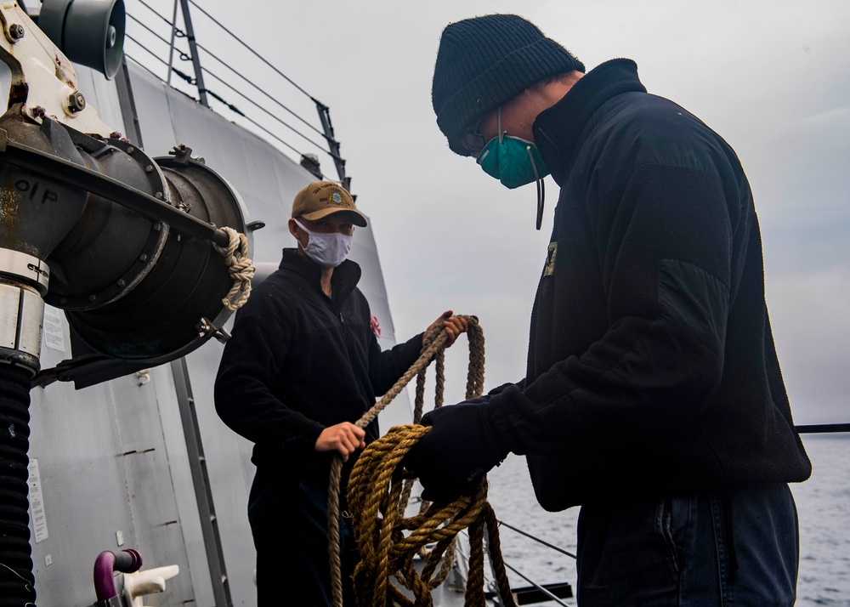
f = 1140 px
Q1. distance from camera to the white rope knot? Use meters. No need to be exact.
A1. 2.1 m

Q2. The tan baseball cap and the black glove: which is further from the camera?
A2. The tan baseball cap

Q3. How far into the scene is the white face mask at pixel 326,246, counting from the camera? Use meters. No need to be exact.
A3. 2.9 m

